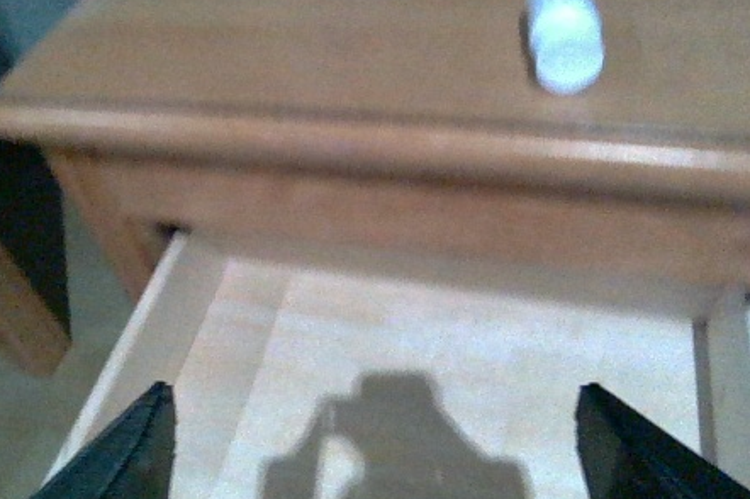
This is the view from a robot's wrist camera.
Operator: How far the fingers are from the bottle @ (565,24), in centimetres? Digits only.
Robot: 23.8
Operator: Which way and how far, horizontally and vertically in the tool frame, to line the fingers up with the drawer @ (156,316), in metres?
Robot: 0.112 to the left, 0.181 down
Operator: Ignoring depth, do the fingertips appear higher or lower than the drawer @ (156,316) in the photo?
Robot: Lower.
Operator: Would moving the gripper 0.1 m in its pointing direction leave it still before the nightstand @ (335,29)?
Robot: Yes.
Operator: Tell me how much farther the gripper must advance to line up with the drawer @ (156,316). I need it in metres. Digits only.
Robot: 0.282
